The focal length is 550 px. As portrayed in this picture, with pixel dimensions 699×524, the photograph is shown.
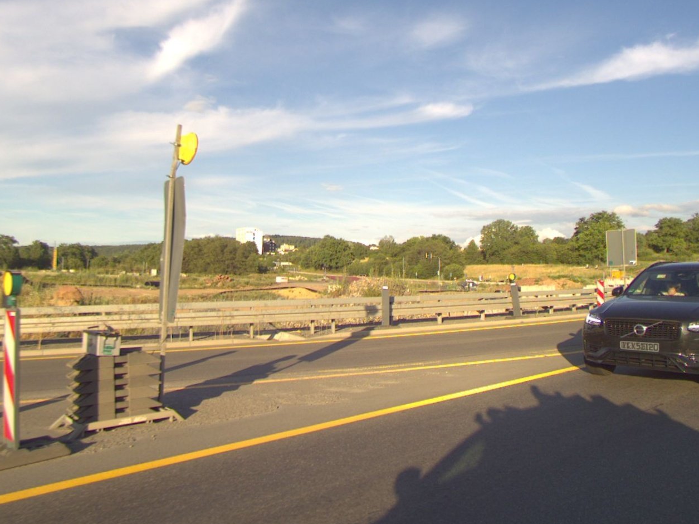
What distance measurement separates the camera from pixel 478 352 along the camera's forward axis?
1092 centimetres

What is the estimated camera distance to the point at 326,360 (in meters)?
10.1

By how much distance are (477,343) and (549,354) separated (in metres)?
2.08

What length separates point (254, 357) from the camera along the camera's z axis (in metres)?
10.3

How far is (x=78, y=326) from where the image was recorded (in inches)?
459

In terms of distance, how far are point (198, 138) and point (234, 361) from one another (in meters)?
5.00

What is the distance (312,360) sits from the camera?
389 inches

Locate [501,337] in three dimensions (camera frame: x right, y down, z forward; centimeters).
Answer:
(366, 176, 1367)

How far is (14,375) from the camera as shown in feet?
26.9

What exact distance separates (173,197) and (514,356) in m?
7.24

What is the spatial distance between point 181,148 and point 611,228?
24.9m

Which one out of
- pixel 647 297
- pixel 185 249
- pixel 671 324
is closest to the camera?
pixel 185 249

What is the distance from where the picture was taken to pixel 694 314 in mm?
7455

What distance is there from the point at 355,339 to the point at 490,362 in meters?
4.15

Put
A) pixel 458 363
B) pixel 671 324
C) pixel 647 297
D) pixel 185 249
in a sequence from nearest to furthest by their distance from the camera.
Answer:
pixel 185 249 < pixel 671 324 < pixel 647 297 < pixel 458 363

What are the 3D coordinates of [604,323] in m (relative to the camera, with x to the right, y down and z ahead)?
(3.69, 0.87, 8.34)

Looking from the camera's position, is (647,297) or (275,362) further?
(275,362)

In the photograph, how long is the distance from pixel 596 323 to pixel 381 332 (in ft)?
23.3

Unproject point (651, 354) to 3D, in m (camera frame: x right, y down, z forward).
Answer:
(4.03, 1.20, 7.72)

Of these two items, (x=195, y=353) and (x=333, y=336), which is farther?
(x=333, y=336)

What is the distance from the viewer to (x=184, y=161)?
235 inches

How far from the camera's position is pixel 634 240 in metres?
25.8

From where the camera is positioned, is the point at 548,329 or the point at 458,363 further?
the point at 548,329
